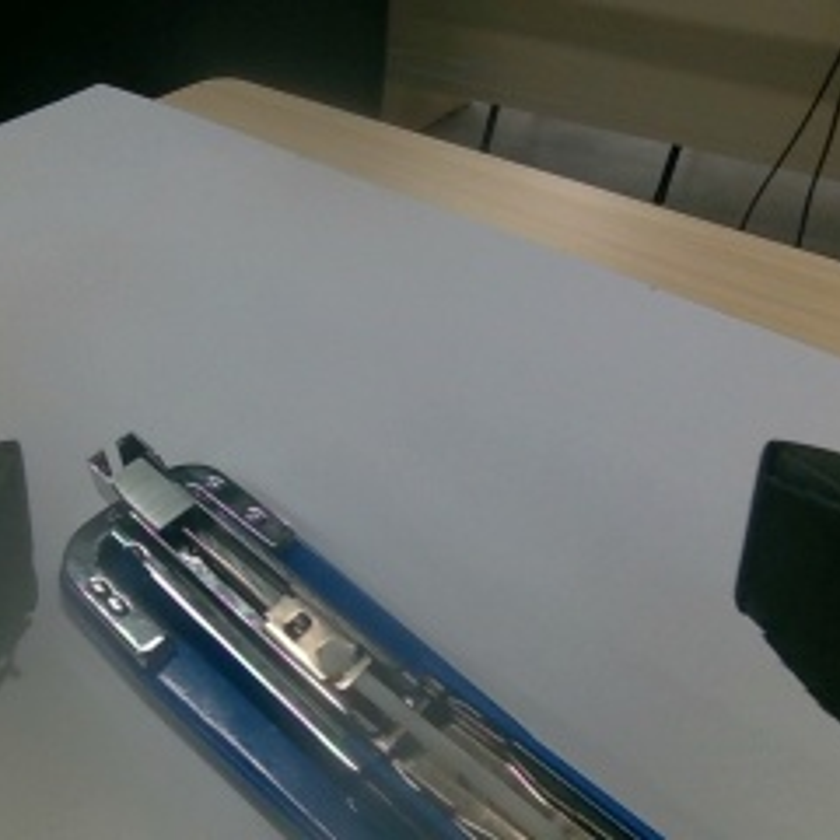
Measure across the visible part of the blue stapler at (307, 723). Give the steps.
True span ≈ 5.2 cm
Edges: (249, 794), (395, 620)
Apparent span = √((395 - 249)² + (794 - 620)²) = 227 px
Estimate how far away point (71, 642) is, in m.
0.205
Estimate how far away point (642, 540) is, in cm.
21.5
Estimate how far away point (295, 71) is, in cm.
109.4
